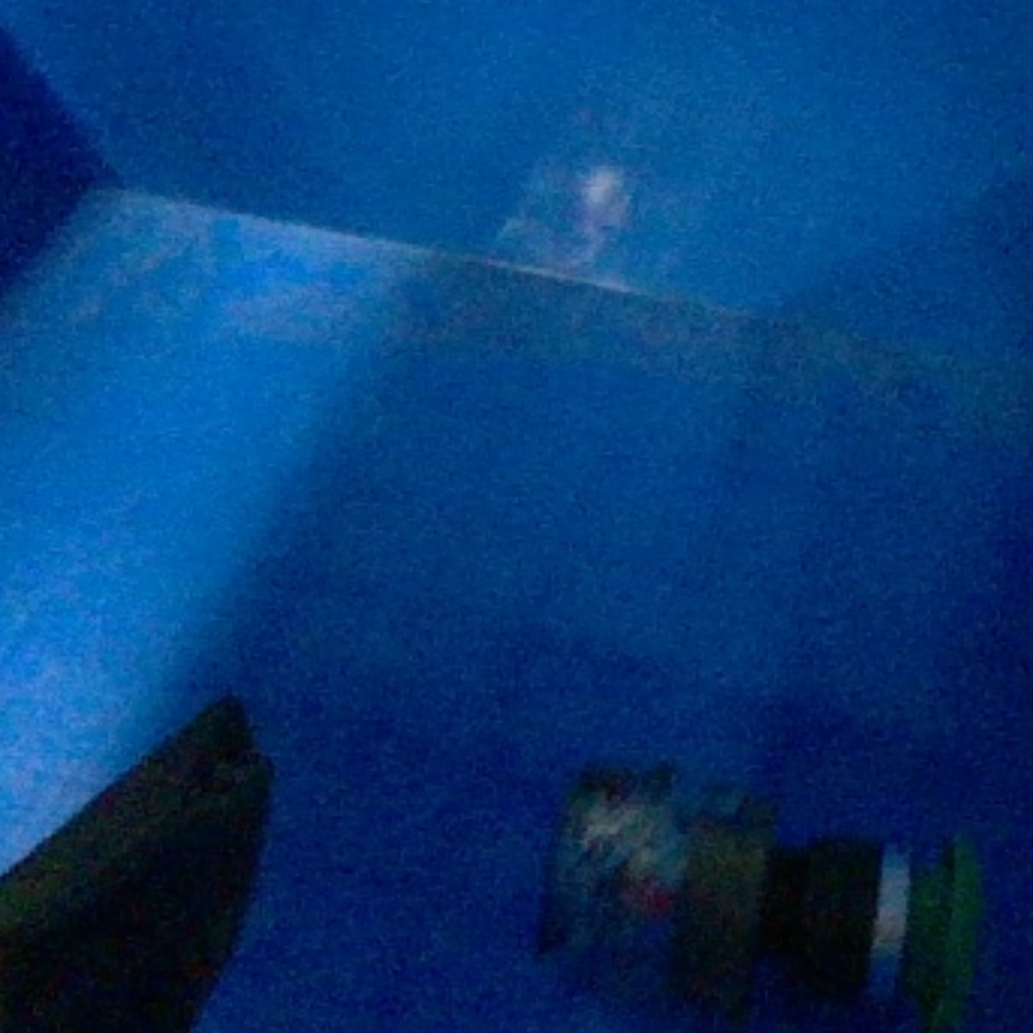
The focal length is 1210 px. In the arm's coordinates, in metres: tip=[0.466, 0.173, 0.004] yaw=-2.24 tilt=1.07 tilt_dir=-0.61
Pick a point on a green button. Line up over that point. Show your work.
Green button: pixel (778, 901)
Spot straight below the gripper: (736, 975)
Gap right in the picture: about 0.009 m
Gap up in the picture: about 0.014 m
Picture right, in the arm's axes = (cos(yaw), sin(yaw)) = (cos(-2.24), sin(-2.24)) = (-0.620, -0.784)
Picture up, in the arm's axes = (-sin(yaw), cos(yaw)) = (0.784, -0.620)
Move = gap right * picture right + gap up * picture up = 0.009 * (-0.620, -0.784) + 0.014 * (0.784, -0.620) = (0.005, -0.016) m
Target = tip + move = (0.466, 0.173) + (0.005, -0.016) = (0.471, 0.157) m
Length of the move = sqrt(0.005^2 + (-0.016)^2) = 0.017 m
Lined up to begin with (within 0.02 m)? 0.017 < 0.02, so yes
